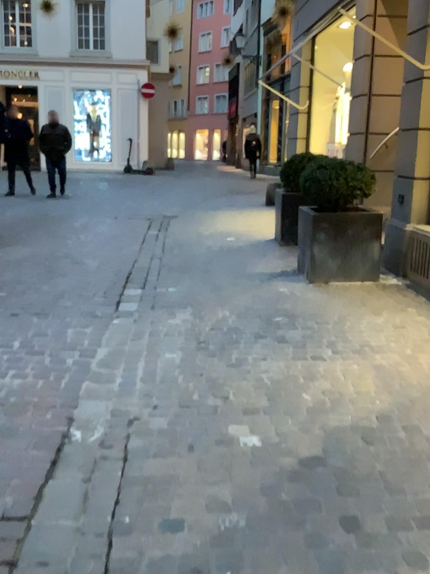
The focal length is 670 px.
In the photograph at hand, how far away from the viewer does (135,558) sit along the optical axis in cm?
198

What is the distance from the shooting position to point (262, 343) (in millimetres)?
3960

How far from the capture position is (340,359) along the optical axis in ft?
12.1

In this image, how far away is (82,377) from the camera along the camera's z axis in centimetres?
340

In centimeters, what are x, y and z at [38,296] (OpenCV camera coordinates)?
(-127, 7, 482)

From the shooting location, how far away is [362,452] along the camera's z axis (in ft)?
8.63

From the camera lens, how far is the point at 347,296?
4.96m

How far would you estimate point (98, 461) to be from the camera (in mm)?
2559

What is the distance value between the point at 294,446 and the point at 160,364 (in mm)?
1132

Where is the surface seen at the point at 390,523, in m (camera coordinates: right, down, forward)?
(0.57, 0.76, 2.15)

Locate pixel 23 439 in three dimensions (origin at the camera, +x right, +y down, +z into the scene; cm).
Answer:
(-78, 62, 270)

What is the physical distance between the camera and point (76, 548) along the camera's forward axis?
2.03m

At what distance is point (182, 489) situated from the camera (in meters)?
2.36
